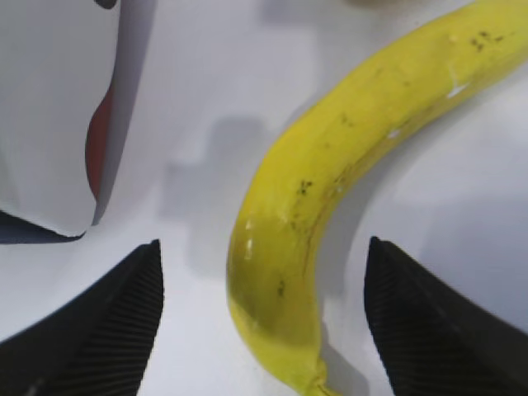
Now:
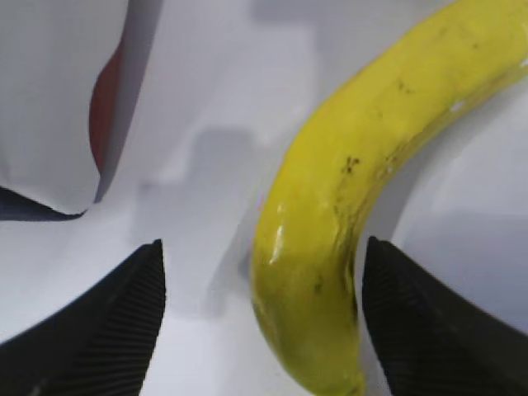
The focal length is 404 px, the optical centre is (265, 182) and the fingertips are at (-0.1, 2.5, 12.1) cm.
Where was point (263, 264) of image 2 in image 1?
[235, 272]
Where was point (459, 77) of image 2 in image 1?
[393, 110]
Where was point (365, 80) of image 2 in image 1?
[315, 115]
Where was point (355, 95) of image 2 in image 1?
[307, 128]
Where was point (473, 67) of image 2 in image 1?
[404, 101]
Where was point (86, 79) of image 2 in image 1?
[79, 124]
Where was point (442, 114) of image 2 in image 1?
[381, 141]
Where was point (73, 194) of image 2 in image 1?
[72, 219]
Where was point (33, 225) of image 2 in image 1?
[37, 248]
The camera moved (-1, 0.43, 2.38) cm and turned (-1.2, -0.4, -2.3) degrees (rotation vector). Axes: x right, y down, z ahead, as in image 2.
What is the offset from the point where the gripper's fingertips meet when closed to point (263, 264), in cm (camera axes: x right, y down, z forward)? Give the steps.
Match in image 1: (235, 272)
Lens distortion: small
Without the rotation = (235, 272) rotated by (1.2, 0.4, 2.3) degrees = (235, 262)
Disparity in x = 235 - 263 = -28 px
Pixels from centre = 235 - 265 = -30 px
Depth = (focal length * move right - pixels from centre * move ahead) / disparity = (404 * (-1) - (-30) * 2.38) / (-28) = (-404 - (-71.4)) / (-28) = -332.6 / (-28) = 11.9 cm
Right of the camera = (x - centre x) * depth / focal length = (263 - 265) * 11.9 / 404 = -0.1 cm
Down from the camera = (y - centre y) * depth / focal length = (264 - 182) * 11.9 / 404 = 2.4 cm
From the fingertips = (right, down, depth) - fingertips = (-0.1, 2.4, 11.9) - (-0.1, 2.5, 12.1) = (0.0, -0.1, -0.2) cm
Would closing now pinch that exact spot? yes
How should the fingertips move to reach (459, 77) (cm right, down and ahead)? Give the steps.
Match in image 1: (393, 110)
Lens distortion: small
Without the rotation = (393, 110) rotated by (1.2, 0.4, 2.3) degrees = (400, 106)
Disparity in x = 400 - 459 = -59 px
Pixels from centre = 400 - 265 = 135 px
Depth = (focal length * move right - pixels from centre * move ahead) / disparity = (404 * (-1) - 135 * 2.38) / (-59) = (-404 - 321.3) / (-59) = -725.3 / (-59) = 12.3 cm
Right of the camera = (x - centre x) * depth / focal length = (459 - 265) * 12.3 / 404 = 5.9 cm
Down from the camera = (y - centre y) * depth / focal length = (77 - 182) * 12.3 / 404 = -3.2 cm
From the fingertips = (right, down, depth) - fingertips = (5.9, -3.2, 12.3) - (-0.1, 2.5, 12.1) = (6.0, -5.7, 0.2) cm
Would closing now pinch that exact spot? no
